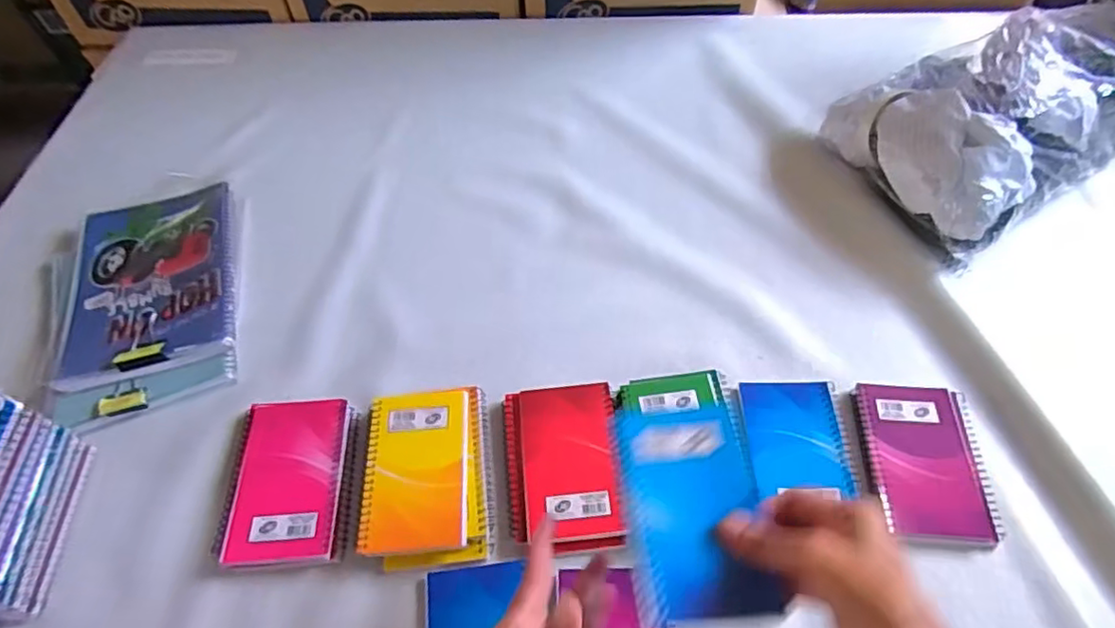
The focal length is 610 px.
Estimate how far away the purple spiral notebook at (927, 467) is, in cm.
50.8
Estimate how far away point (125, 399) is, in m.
0.532
